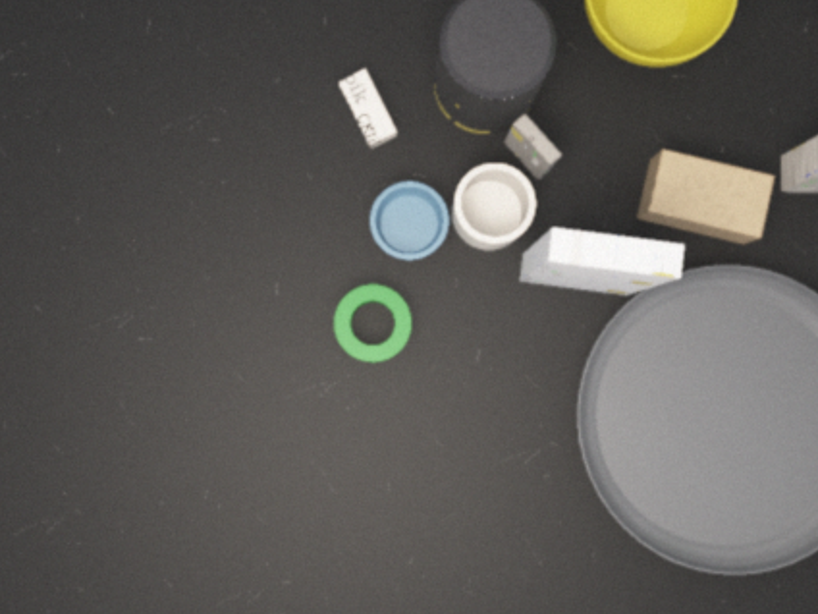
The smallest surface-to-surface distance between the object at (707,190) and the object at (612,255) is 3.6 cm.
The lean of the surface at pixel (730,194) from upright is 90 deg.
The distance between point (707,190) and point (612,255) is 15.3 cm.
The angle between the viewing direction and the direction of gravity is 3 deg.
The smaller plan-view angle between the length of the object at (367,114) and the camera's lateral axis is 64 deg.
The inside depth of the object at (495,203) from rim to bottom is 4.4 cm.
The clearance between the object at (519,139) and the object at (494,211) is 1.6 cm.
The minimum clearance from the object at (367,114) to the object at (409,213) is 3.5 cm.
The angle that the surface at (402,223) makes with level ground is 0 deg.
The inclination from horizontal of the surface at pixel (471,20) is 0 deg.
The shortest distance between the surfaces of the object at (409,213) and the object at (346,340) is 2.2 cm.
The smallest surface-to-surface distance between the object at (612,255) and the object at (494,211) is 1.1 cm.
